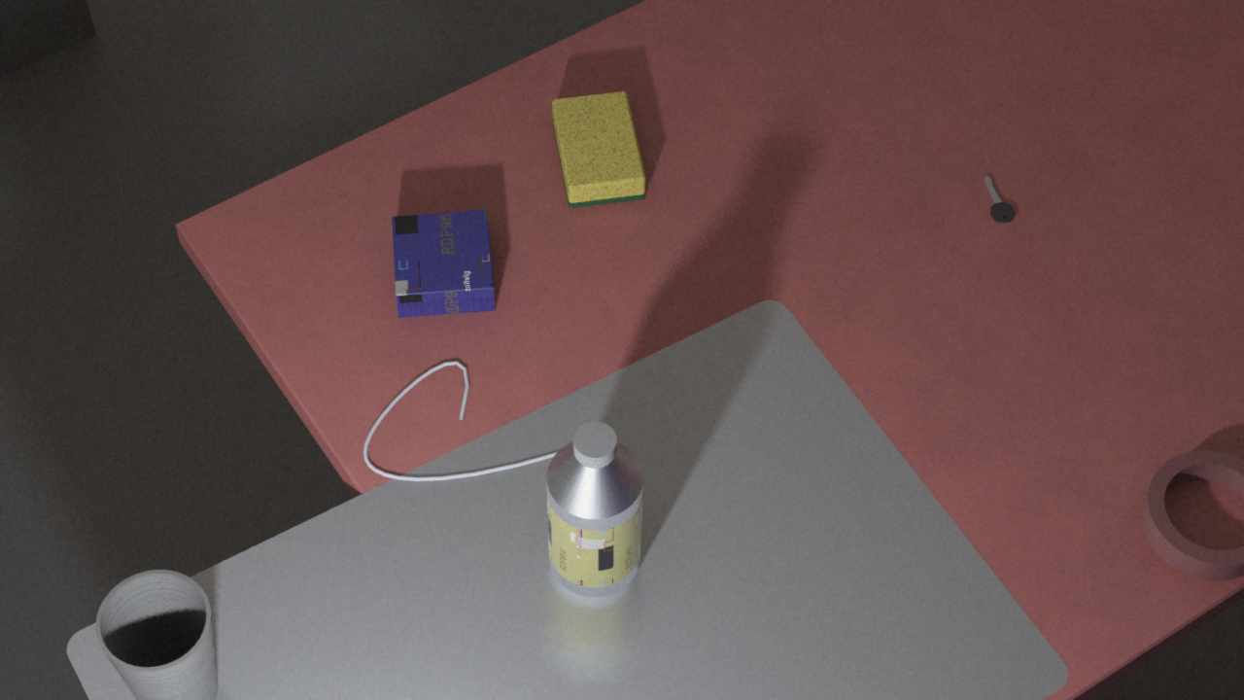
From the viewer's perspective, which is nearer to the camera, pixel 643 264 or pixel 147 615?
pixel 147 615

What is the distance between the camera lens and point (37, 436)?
2738 millimetres

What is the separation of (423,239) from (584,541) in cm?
34.2

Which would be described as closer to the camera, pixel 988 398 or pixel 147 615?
pixel 147 615

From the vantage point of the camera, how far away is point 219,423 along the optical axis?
2753 mm

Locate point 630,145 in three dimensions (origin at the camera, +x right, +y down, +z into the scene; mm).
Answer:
(7, -173, 1821)

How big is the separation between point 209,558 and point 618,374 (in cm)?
107.4

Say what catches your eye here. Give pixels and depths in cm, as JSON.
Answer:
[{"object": "cup", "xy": [159, 636], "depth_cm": 153.8}, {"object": "box", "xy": [442, 263], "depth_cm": 174.2}]

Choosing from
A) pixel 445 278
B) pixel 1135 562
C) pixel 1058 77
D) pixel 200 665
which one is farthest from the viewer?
pixel 1058 77

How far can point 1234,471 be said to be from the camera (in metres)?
1.648

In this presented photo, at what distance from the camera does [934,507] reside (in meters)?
1.654

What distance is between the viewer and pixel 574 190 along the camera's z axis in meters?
1.797

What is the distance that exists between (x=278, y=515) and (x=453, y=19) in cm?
86.1

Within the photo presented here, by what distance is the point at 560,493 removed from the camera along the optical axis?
59.68 inches

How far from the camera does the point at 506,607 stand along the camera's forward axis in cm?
160.0

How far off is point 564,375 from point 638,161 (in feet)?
0.686

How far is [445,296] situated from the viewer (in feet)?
5.679

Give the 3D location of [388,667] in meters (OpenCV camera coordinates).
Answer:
(-0.170, 0.231, 1.570)
